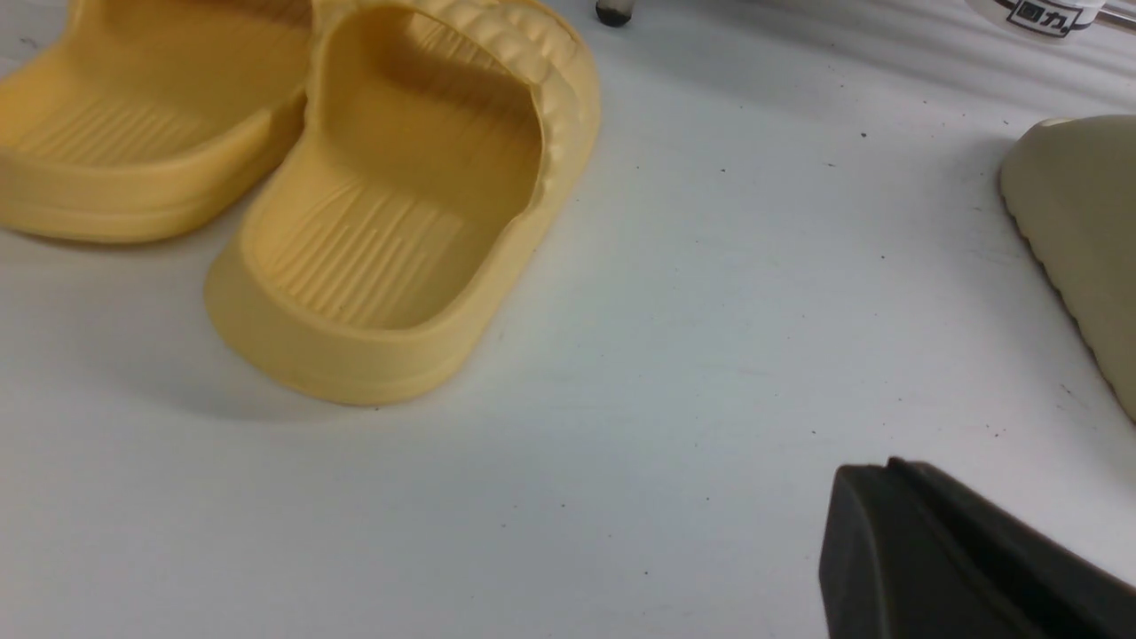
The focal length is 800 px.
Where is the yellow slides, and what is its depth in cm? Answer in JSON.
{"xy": [391, 204], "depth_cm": 28.8}
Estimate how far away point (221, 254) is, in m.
0.24
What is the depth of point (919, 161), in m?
0.43
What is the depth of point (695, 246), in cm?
33.6
